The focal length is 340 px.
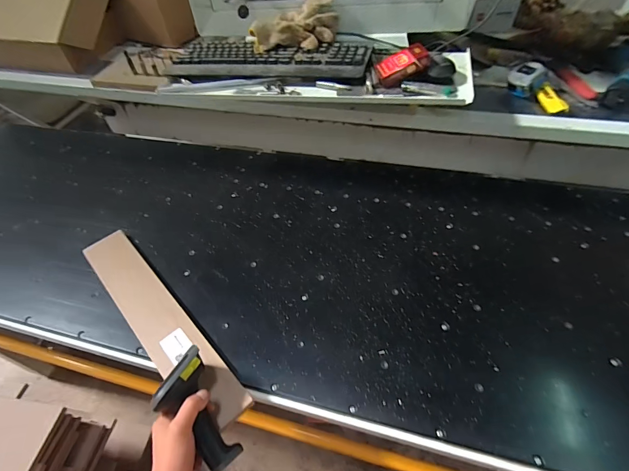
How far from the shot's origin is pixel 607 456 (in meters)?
0.45

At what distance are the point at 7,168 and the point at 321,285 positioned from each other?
955 millimetres

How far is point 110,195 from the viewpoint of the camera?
2.759 feet

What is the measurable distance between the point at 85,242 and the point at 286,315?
0.49 meters

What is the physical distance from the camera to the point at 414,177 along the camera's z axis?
0.84 m

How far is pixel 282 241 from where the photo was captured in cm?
72.7

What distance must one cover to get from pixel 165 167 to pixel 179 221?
0.21 m

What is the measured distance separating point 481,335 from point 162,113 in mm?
1248

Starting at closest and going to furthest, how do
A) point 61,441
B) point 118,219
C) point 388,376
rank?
point 388,376
point 118,219
point 61,441

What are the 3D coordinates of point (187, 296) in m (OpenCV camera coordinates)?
(-0.240, 0.117, 0.641)

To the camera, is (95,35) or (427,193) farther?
(95,35)

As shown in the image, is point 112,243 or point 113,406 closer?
point 112,243

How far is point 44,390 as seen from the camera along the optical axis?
1491 millimetres

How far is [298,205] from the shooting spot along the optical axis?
2.626 ft

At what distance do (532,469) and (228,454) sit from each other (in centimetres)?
40.7

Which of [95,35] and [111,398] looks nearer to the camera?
[95,35]

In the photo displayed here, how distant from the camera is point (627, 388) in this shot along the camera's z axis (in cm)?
50.7

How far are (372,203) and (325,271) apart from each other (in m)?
0.21

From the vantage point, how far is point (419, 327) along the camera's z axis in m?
0.59

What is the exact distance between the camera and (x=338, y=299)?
62.9 cm

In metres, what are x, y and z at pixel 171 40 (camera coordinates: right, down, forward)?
(-0.423, -0.576, 1.040)

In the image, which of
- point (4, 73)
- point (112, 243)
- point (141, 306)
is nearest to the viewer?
point (141, 306)

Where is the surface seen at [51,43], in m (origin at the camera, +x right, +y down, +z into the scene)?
(-0.675, -0.491, 0.894)
